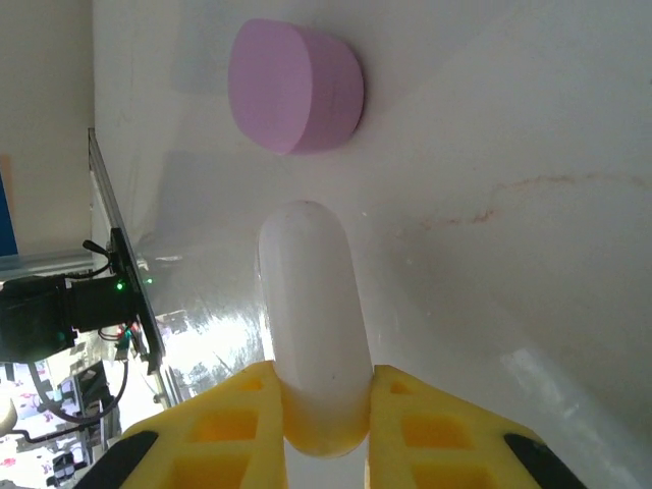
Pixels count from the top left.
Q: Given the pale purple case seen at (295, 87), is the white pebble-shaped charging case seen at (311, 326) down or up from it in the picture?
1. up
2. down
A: 2. down
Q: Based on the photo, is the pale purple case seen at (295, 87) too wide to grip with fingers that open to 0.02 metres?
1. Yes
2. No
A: 1. Yes
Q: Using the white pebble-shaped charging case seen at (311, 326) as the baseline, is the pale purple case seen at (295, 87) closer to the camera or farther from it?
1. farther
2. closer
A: 1. farther
